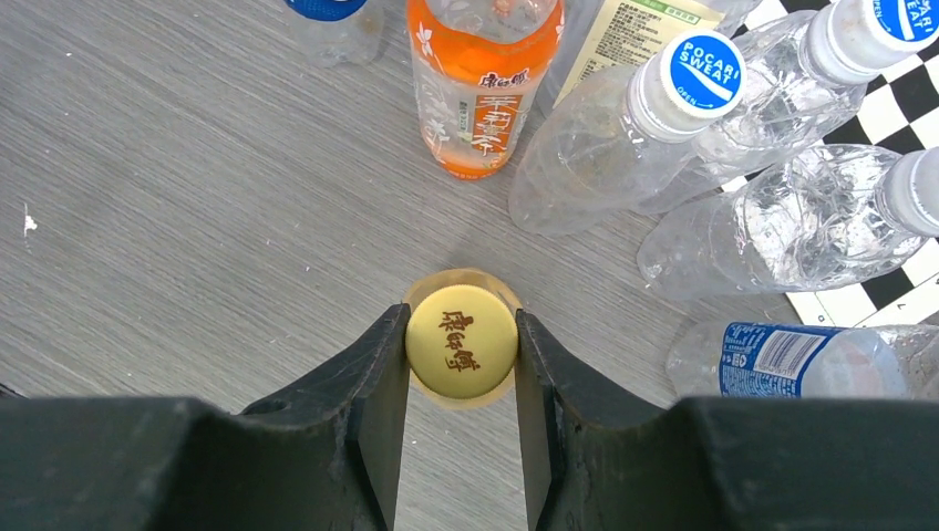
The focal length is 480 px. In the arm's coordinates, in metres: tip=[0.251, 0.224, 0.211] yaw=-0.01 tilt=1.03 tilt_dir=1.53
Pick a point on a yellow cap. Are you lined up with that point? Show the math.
Yellow cap: at (461, 337)
Where the gripper would land, going straight down: (462, 320)
Gap right in the picture ≈ -0.001 m
Gap up in the picture ≈ -0.005 m
Picture right, in the arm's axes = (cos(yaw), sin(yaw)) = (cos(-0.01), sin(-0.01)) = (1.000, -0.010)
Picture up, in the arm's axes = (-sin(yaw), cos(yaw)) = (0.010, 1.000)
Move = gap right · picture right + gap up · picture up = -0.001 · (1.000, -0.010) + (-0.005) · (0.010, 1.000) = (-0.001, -0.005) m
Goal = tip + move = (0.251, 0.224) + (-0.001, -0.005) = (0.250, 0.219) m
Length of the move = √((-0.001)² + (-0.005)²) = 0.005 m
Lined up (within 0.02 m)? 0.005 < 0.02, so yes
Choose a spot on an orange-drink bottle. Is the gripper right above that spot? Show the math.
Orange-drink bottle: at (484, 41)
Where the gripper would land, going straight down: (462, 320)
Gap right in the picture ≈ 0.008 m
Gap up in the picture ≈ 0.108 m
Picture right, in the arm's axes = (cos(yaw), sin(yaw)) = (cos(-0.01), sin(-0.01)) = (1.000, -0.010)
Picture up, in the arm's axes = (-sin(yaw), cos(yaw)) = (0.010, 1.000)
Move = gap right · picture right + gap up · picture up = 0.008 · (1.000, -0.010) + 0.108 · (0.010, 1.000) = (0.009, 0.108) m
Goal = tip + move = (0.251, 0.224) + (0.009, 0.108) = (0.260, 0.332) m
Length of the move = √(0.009² + 0.108²) = 0.108 m
Lined up (within 0.02 m)? 0.108 ≥ 0.02, so no
